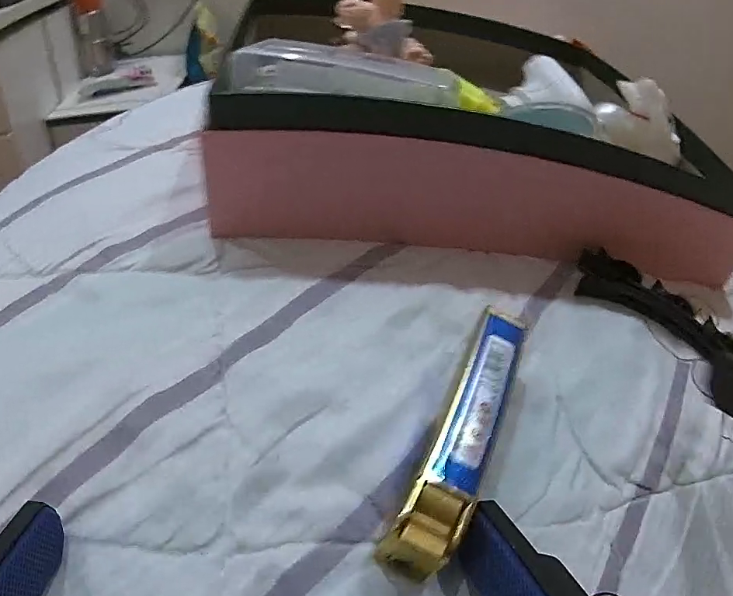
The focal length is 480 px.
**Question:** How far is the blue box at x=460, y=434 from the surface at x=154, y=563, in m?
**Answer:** Somewhere around 0.079 metres.

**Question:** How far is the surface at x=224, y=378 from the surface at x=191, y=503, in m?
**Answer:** Somewhere around 0.039 metres.

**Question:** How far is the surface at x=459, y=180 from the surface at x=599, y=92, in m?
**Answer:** Somewhere around 0.266 metres.

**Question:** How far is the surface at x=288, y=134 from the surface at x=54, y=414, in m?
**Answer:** Somewhere around 0.117 metres.

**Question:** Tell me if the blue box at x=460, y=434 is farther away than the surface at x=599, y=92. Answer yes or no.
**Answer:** no

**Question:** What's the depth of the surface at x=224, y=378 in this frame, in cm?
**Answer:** It's about 13.1 centimetres away.

